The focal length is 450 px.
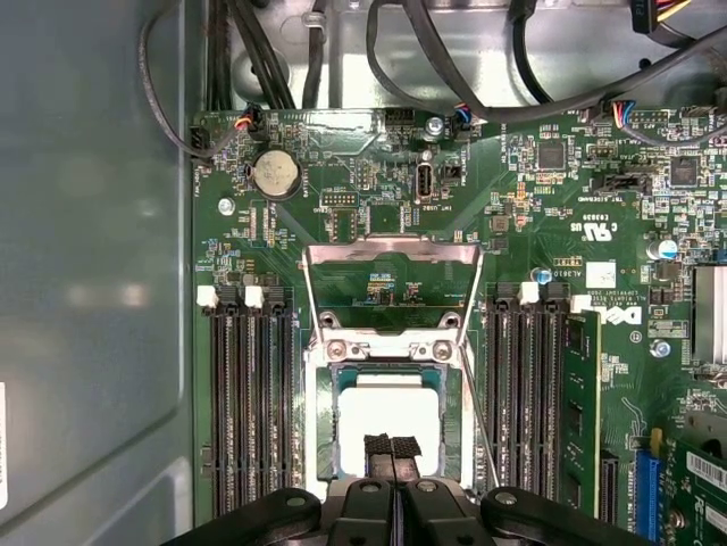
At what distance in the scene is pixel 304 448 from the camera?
0.673 ft

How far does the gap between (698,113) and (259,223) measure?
0.201 meters

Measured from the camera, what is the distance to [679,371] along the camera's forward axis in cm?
19.8

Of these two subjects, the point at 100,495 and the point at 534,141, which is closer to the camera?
the point at 100,495

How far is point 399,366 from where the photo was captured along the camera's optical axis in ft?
0.652

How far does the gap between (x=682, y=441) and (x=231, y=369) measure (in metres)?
0.189

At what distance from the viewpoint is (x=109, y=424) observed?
148 millimetres

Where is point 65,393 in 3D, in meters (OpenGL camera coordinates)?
(-0.085, -0.033, -0.127)

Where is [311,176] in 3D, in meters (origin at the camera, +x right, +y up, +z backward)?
(-0.023, 0.046, -0.204)

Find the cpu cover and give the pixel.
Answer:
[391, 253]

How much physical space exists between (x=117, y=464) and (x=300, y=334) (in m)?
0.085

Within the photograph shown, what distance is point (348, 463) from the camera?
19.4 centimetres

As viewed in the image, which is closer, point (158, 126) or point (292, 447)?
point (158, 126)

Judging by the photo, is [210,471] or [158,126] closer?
[158,126]

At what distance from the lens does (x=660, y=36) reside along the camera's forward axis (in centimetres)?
18.1

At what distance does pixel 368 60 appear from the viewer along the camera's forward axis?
206 mm

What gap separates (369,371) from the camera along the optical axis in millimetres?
199
